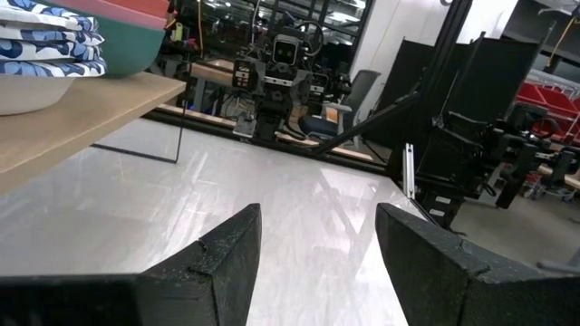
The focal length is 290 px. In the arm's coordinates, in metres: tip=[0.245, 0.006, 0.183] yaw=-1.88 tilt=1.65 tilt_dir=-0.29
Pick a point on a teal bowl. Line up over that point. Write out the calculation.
Teal bowl: at (131, 44)
Going straight down, the gripper lands: below the picture
Offset right in the picture: about -0.220 m
Offset up in the picture: about 0.267 m
Picture right, in the arm's axes = (cos(yaw), sin(yaw)) = (cos(-1.88), sin(-1.88)) = (-0.304, -0.953)
Picture up, in the arm's axes = (-sin(yaw), cos(yaw)) = (0.953, -0.304)
Move = offset right * picture right + offset up * picture up = -0.220 * (-0.304, -0.953) + 0.267 * (0.953, -0.304) = (0.321, 0.128) m
Target = tip + move = (0.245, 0.006) + (0.321, 0.128) = (0.566, 0.134) m
Length of the move = sqrt(0.321^2 + 0.128^2) = 0.346 m
Lined up before moving (within 0.02 m)? 0.346 >= 0.02, so no
